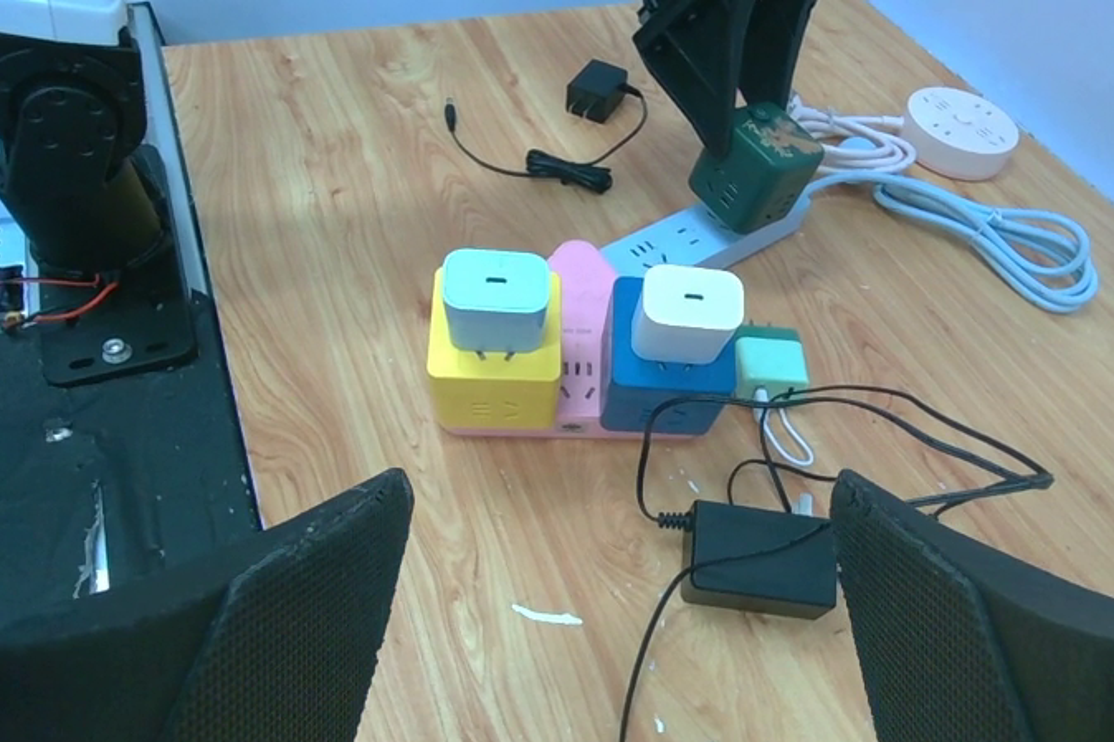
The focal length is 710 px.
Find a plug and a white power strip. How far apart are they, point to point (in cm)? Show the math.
Plug: pixel (779, 582), depth ≈ 33.5 cm
White power strip: pixel (691, 240), depth ≈ 47.6 cm
Gap across the image ≈ 19.4 cm
Depth gap = 47.6 − 33.5 = 14.1 cm
Total distance = √(gap across the image² + depth gap²) = √(19.4² + 14.1²) = 24.0 cm
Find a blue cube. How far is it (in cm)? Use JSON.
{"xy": [647, 380], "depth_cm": 32.6}
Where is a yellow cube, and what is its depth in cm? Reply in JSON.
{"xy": [491, 389], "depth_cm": 32.1}
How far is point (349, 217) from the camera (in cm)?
48.4
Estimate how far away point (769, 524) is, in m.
0.35
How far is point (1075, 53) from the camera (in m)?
0.65
